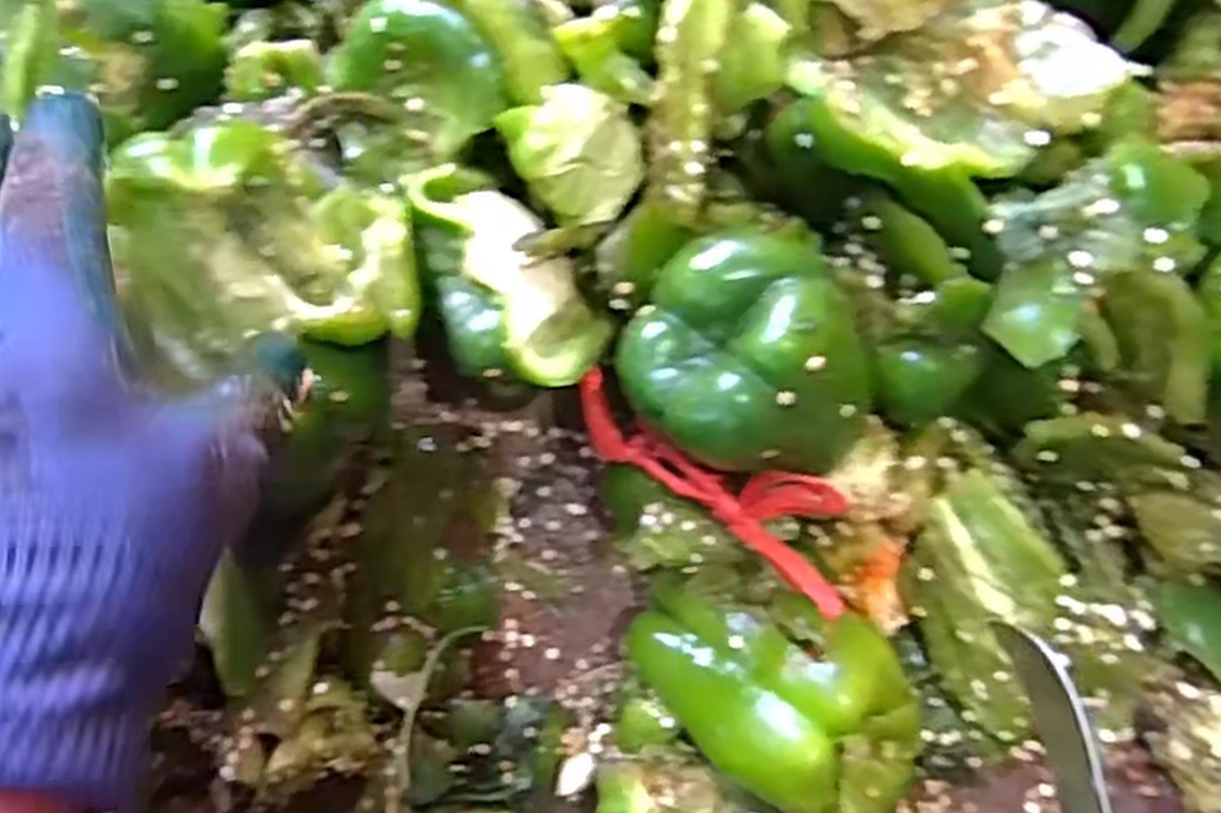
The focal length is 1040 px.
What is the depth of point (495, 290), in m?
0.314
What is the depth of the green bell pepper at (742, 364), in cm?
30.9
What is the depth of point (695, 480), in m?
0.314
